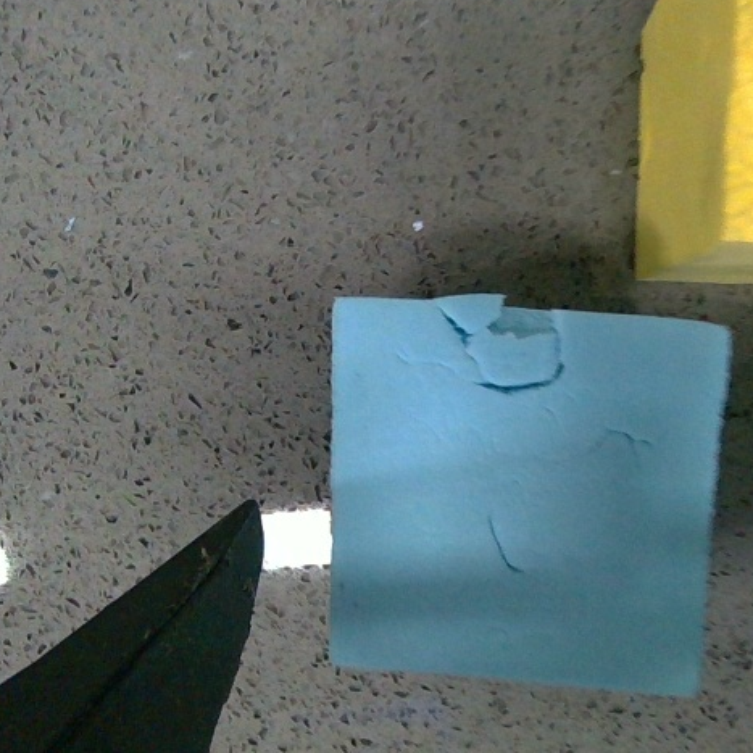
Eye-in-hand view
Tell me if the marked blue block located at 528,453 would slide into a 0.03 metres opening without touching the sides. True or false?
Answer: false
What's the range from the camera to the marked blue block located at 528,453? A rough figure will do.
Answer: Close to 4 inches.
